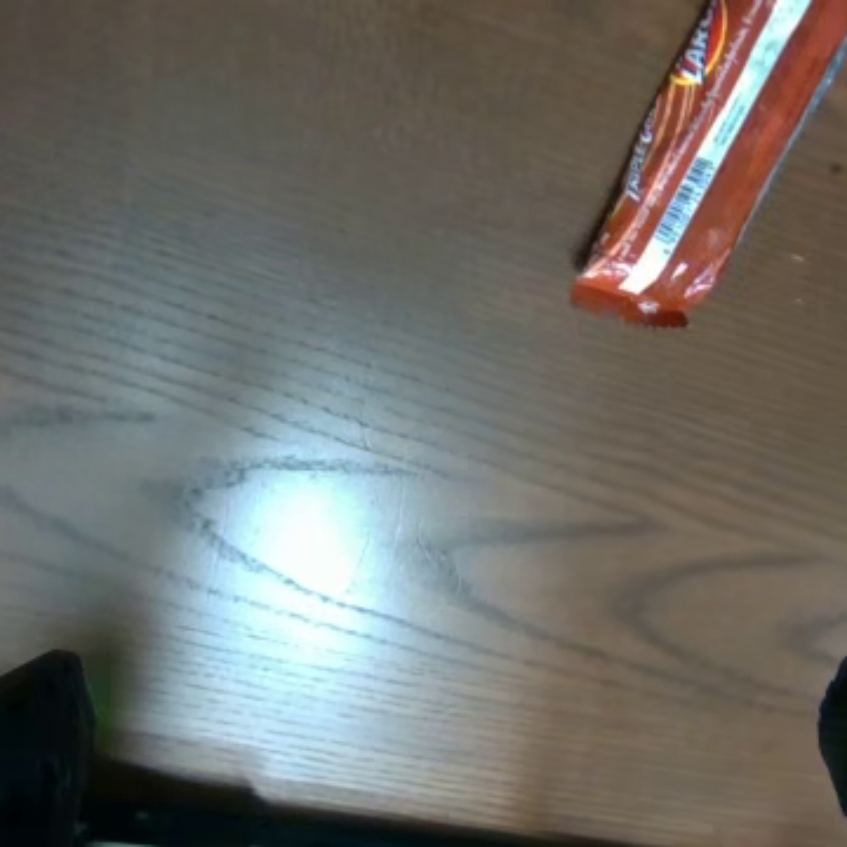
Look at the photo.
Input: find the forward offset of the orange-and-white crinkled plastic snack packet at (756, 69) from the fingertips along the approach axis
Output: About 209 mm.
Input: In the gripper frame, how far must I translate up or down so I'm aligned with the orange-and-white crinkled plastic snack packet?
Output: Up 67 mm.
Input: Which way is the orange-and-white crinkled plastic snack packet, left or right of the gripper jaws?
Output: Right.
